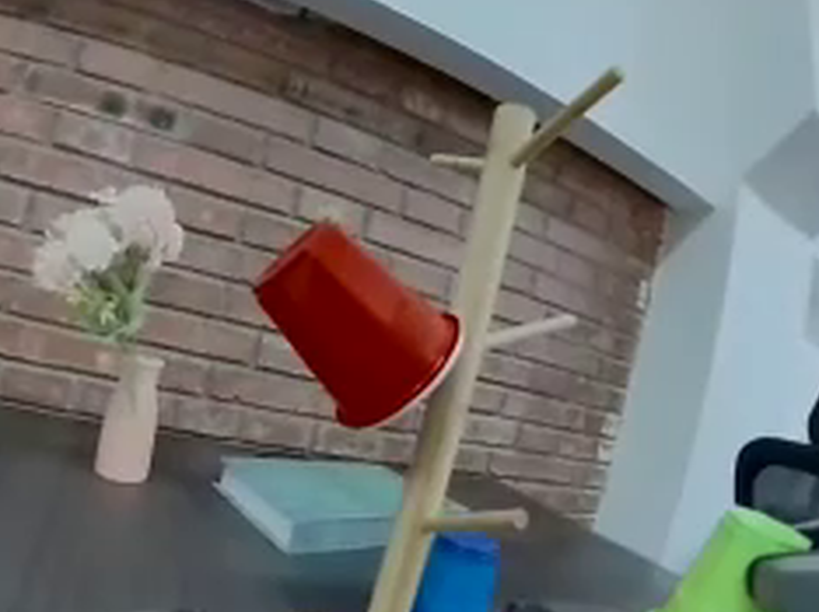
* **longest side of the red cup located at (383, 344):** 0.08 meters
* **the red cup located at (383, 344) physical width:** 0.05 meters
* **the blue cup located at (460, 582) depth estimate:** 0.36 meters
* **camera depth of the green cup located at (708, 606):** 0.21 meters
